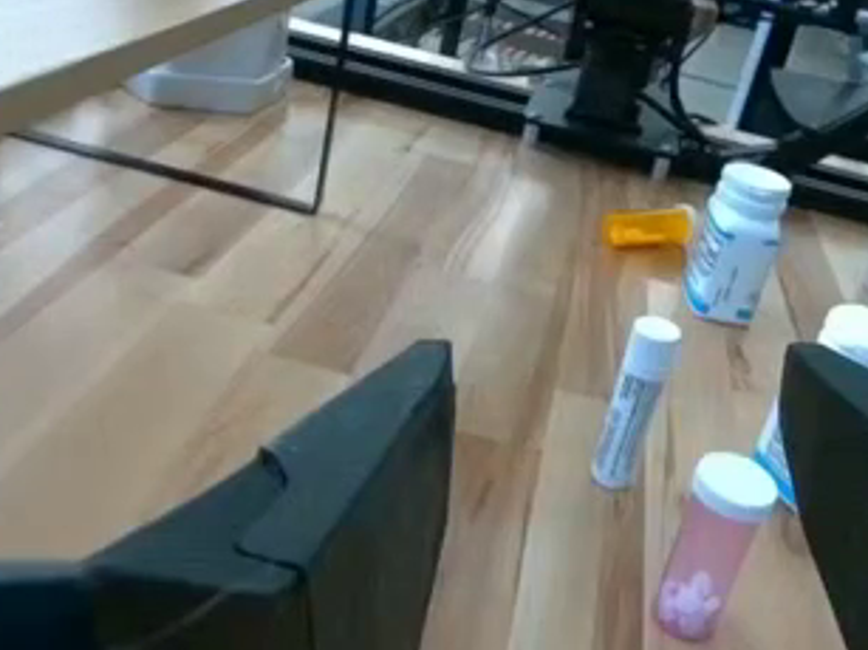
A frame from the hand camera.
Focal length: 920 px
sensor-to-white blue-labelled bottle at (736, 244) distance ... 50.9 centimeters.
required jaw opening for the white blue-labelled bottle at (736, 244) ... 4.3 centimeters.
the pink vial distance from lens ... 28.3 centimeters.
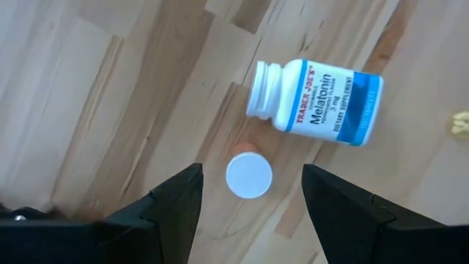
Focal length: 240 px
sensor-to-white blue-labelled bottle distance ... 14.9 centimeters.
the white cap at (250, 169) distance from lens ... 14.7 centimeters.
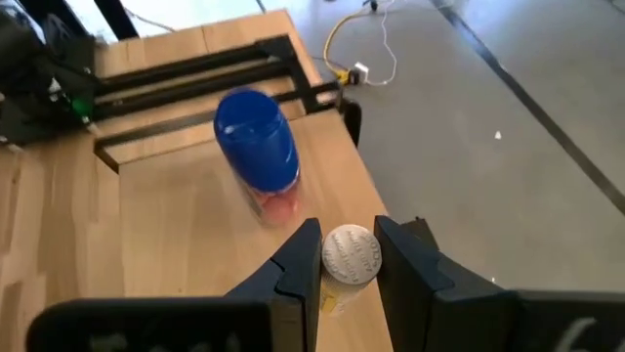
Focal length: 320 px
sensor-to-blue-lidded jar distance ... 16.9 centimeters.
